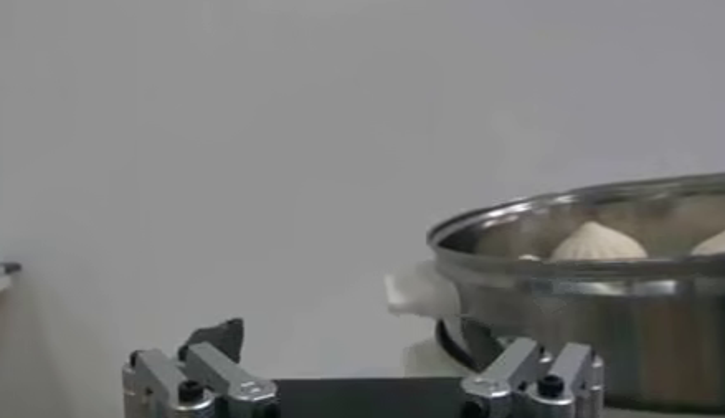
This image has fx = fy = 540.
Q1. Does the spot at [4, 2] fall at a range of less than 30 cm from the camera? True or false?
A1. False

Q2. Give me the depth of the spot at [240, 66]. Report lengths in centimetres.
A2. About 66.3 cm

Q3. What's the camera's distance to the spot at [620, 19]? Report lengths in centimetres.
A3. About 67.9 cm

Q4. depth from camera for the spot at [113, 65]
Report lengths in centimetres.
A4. About 65.4 cm

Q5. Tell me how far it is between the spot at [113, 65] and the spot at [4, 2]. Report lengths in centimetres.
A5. About 15.7 cm

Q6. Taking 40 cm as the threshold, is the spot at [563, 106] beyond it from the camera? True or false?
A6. True

